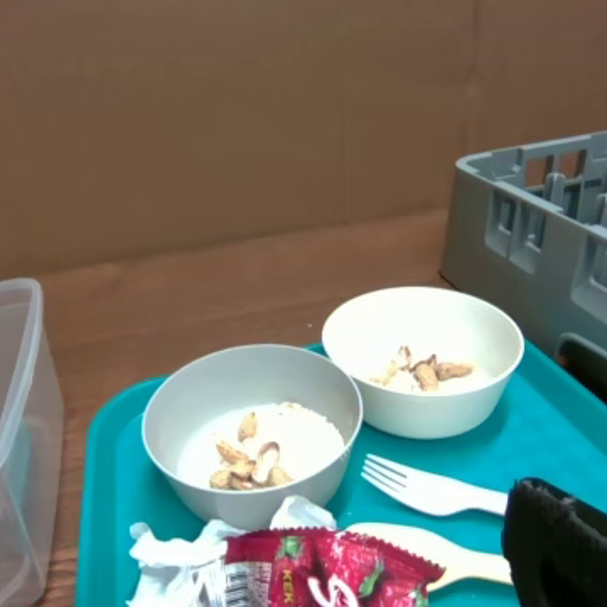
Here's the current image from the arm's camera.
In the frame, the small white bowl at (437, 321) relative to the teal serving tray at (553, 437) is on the left.
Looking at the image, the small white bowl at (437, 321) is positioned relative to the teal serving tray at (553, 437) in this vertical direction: up.
